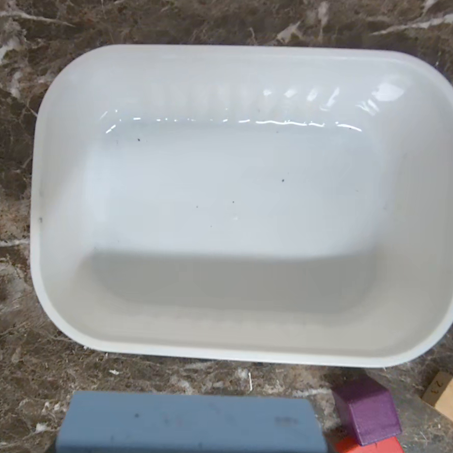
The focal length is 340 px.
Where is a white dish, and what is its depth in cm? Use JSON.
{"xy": [251, 184], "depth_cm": 25.3}
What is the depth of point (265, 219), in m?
0.25
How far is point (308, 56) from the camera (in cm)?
19.0
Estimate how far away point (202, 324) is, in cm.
23.4
